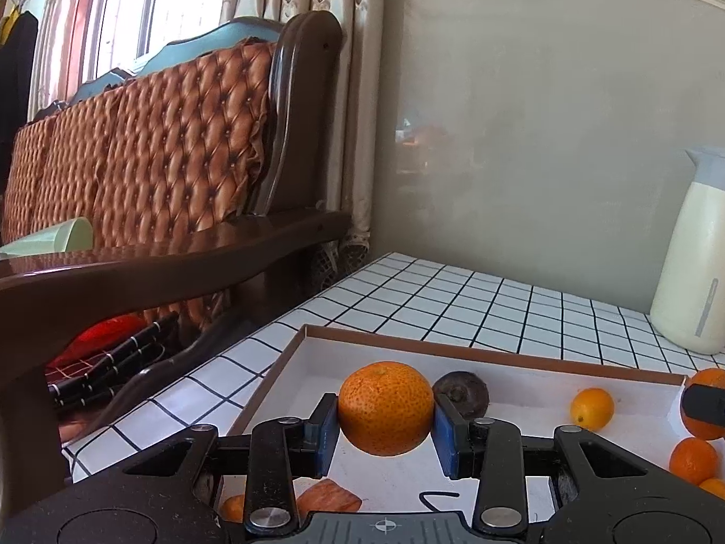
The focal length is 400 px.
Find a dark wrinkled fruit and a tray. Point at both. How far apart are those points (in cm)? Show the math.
Dark wrinkled fruit: at (463, 388), depth ≈ 26.4 cm
Tray: at (531, 390), depth ≈ 28.6 cm
Difference across the image ≈ 5.9 cm
Depth difference = 28.6 - 26.4 = 2.2 cm
Straight-line distance = √(difference across the image² + depth difference²) = √(5.9² + 2.2²) = 6.3 cm
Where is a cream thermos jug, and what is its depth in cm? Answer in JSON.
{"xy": [701, 288], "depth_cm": 37.9}
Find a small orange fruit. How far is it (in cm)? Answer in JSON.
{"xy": [592, 407], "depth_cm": 25.6}
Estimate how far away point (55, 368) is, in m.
0.421
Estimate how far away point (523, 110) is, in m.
0.527
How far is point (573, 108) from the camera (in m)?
0.493
